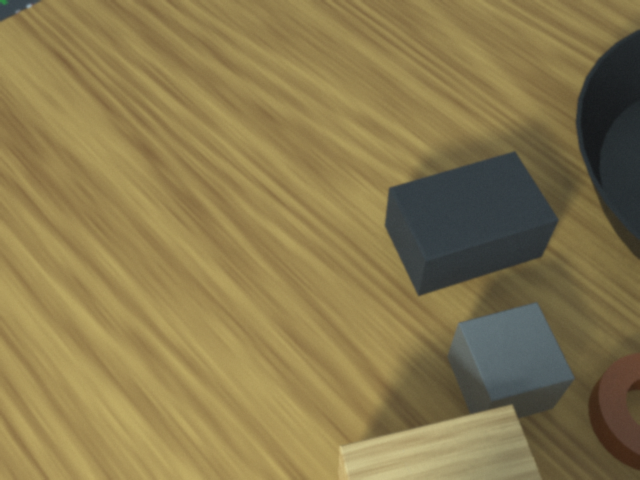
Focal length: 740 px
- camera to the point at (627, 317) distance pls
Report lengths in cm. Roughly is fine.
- 44 centimetres.
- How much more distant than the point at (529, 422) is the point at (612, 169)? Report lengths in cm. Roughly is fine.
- 9 centimetres.
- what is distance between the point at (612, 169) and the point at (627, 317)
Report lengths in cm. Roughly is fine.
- 11 centimetres.
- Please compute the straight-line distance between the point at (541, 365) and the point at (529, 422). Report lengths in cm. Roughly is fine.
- 5 centimetres.
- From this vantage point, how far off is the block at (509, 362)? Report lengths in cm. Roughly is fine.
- 37 centimetres.
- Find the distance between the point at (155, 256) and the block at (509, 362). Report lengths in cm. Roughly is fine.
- 22 centimetres.
